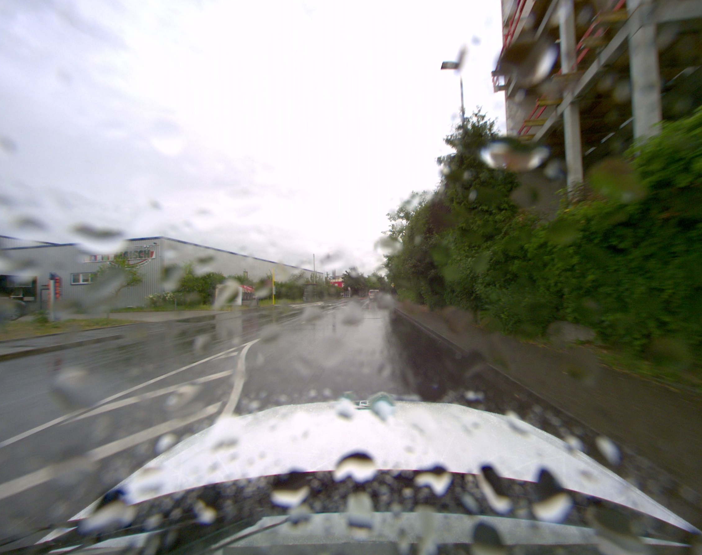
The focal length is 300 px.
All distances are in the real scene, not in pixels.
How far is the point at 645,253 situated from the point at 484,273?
511 centimetres

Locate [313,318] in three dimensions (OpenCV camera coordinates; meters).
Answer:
(-1.96, 2.16, 16.05)

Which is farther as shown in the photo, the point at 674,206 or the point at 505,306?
the point at 505,306

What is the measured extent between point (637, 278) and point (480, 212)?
645 cm

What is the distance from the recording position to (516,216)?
9.75m

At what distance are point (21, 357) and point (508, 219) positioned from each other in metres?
13.7

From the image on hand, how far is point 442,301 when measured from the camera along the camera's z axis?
16.3m

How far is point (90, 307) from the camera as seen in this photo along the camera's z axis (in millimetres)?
27544

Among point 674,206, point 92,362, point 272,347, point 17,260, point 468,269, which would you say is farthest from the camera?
point 17,260

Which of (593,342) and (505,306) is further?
(505,306)

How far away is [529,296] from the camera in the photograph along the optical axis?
7.55m

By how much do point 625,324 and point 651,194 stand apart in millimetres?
2179

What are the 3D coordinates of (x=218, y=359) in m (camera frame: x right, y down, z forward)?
(-2.95, 1.82, 6.81)

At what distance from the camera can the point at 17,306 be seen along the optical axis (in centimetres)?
1601

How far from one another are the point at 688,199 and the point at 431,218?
12651 millimetres

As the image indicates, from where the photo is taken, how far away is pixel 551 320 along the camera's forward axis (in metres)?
6.97

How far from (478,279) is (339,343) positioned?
15.7 feet

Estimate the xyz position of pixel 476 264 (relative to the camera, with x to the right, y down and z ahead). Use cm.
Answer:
(392, -38, 924)

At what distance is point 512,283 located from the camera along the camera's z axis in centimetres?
895

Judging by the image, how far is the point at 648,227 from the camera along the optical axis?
14.2 ft

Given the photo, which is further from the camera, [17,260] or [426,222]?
[17,260]

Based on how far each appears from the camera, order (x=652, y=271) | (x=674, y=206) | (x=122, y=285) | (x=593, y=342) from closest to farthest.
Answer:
(x=674, y=206) < (x=652, y=271) < (x=593, y=342) < (x=122, y=285)

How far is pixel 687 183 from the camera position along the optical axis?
142 inches
